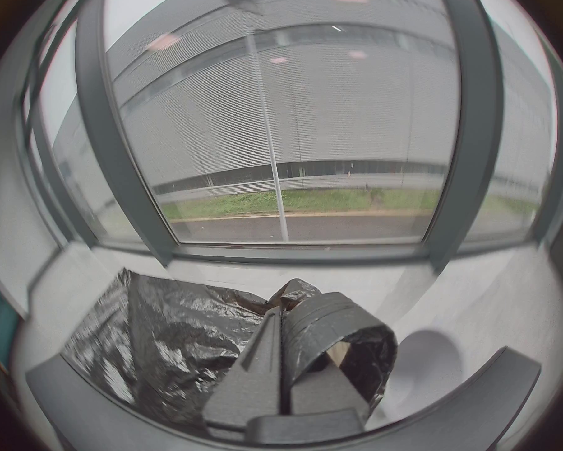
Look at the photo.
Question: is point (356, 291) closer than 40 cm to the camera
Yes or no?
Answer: no

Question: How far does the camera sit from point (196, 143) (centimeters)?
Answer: 46.3 cm.

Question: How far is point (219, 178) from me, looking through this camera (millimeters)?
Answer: 543 mm, roughly.

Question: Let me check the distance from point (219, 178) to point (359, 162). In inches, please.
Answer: ~19.0 in

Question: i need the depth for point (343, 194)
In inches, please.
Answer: Roughly 21.5 in from the viewpoint.

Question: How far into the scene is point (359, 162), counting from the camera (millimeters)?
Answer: Roughly 470 mm from the viewpoint.

